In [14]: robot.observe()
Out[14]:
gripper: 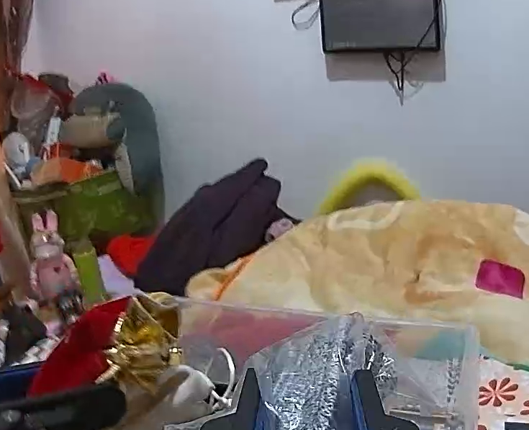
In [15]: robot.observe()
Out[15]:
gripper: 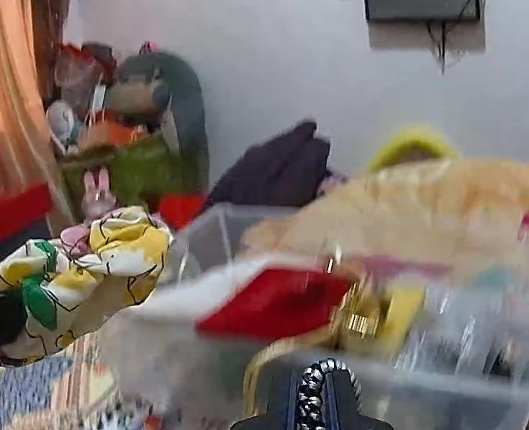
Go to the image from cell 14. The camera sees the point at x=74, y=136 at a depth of 1.77 m.
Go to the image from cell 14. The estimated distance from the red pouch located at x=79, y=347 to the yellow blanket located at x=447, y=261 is 0.66 m.
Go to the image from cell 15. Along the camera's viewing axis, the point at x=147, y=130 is 1.82 m out.
